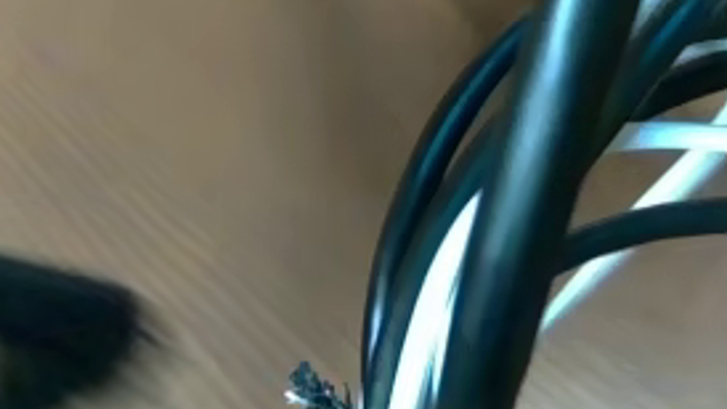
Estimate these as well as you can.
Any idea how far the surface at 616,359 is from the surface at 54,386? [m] 0.172
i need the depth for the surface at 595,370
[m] 0.265
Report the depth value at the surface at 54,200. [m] 0.386
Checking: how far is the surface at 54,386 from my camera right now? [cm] 15.4
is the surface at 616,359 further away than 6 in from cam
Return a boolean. True
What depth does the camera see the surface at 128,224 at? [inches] 14.3
